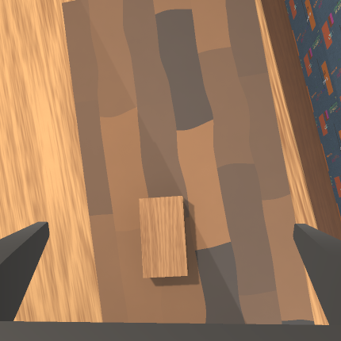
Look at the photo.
Alignment to the block seen at [163, 237], two components please: lateral and vertical. No need to be exact.
1 cm left and 14 cm down should do it.
Would the hand remain short of the block seen at [163, 237] following a 40 cm forward move along its axis? True or false?
False.
